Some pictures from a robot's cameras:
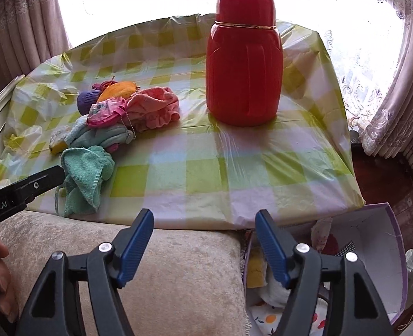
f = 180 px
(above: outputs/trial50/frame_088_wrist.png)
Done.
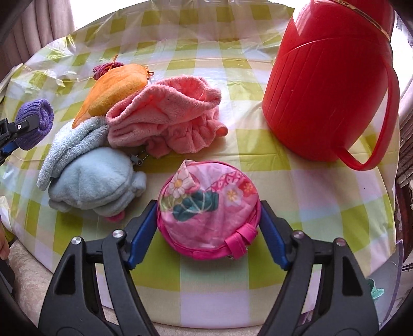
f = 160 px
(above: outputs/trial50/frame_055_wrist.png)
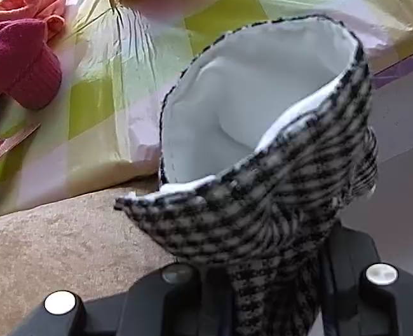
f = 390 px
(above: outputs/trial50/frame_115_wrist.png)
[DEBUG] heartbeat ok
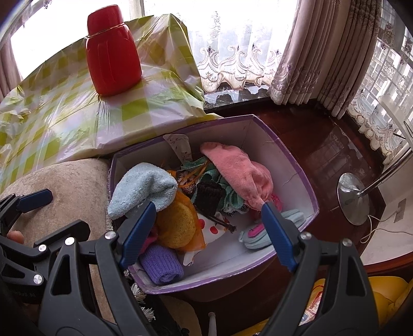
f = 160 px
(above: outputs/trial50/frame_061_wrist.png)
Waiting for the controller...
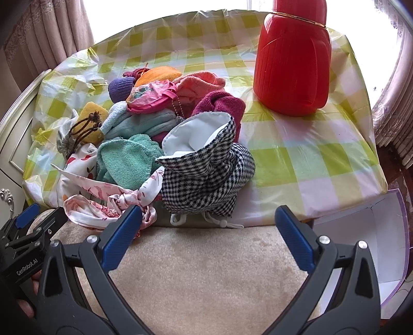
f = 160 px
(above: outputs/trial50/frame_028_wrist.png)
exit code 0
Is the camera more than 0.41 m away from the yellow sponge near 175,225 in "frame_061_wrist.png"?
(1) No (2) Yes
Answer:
(1) No
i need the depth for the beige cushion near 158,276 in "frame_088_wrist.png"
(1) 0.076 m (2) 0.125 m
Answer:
(2) 0.125 m
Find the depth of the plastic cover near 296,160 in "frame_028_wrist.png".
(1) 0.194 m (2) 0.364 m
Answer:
(1) 0.194 m
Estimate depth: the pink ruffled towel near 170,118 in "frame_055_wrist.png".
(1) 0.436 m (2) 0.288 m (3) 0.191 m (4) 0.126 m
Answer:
(4) 0.126 m
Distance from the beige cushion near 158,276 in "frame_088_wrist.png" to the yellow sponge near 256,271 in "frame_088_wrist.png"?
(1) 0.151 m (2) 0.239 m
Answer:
(1) 0.151 m
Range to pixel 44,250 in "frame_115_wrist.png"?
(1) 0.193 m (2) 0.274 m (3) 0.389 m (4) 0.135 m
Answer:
(1) 0.193 m
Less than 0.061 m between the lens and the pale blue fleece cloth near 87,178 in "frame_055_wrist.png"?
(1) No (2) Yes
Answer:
(1) No
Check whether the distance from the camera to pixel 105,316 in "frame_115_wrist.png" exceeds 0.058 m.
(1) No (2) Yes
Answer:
(2) Yes
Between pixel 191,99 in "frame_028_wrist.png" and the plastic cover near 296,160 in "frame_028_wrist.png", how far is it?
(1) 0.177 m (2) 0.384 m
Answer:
(1) 0.177 m
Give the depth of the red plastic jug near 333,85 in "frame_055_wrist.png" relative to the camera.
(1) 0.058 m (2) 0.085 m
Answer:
(2) 0.085 m
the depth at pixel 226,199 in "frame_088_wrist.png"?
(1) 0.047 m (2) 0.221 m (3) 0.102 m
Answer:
(2) 0.221 m
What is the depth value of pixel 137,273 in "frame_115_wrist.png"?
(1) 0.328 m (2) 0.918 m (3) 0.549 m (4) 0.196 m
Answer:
(4) 0.196 m
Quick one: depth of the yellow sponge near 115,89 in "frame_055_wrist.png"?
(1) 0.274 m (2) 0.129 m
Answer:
(2) 0.129 m
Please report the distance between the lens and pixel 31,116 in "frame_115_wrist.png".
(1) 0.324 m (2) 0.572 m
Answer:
(1) 0.324 m
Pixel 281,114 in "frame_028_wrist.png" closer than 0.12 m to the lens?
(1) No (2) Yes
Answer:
(1) No
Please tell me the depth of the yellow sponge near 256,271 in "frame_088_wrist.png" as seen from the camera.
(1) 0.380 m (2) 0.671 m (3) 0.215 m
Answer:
(3) 0.215 m
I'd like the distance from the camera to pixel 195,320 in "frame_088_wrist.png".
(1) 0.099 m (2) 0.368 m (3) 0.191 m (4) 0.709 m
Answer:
(1) 0.099 m
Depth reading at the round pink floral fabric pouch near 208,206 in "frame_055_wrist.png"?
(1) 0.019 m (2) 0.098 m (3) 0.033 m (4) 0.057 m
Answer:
(2) 0.098 m
